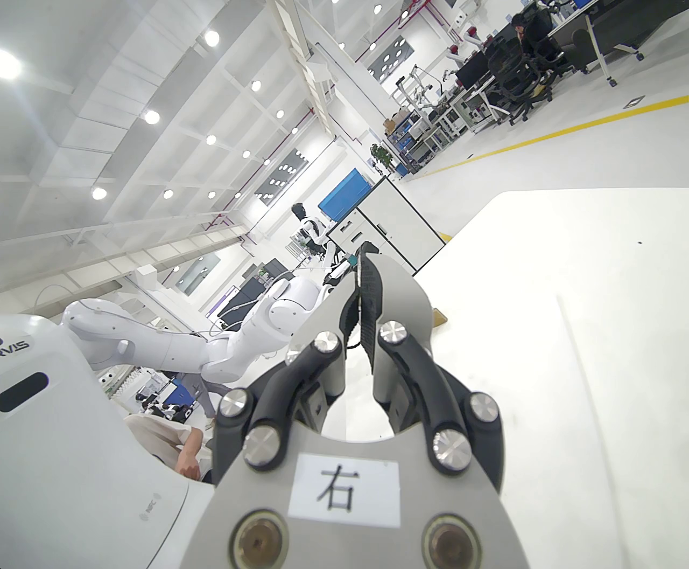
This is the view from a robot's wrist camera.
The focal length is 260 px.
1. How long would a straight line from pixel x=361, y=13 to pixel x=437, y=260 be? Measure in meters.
5.93
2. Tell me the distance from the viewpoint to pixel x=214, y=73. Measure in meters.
3.32
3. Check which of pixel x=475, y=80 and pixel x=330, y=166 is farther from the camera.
pixel x=330, y=166
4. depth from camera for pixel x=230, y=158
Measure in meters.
5.06
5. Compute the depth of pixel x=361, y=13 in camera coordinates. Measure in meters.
4.44
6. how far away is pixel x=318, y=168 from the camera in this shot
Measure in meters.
5.71
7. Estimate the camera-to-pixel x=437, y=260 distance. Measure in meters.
0.66
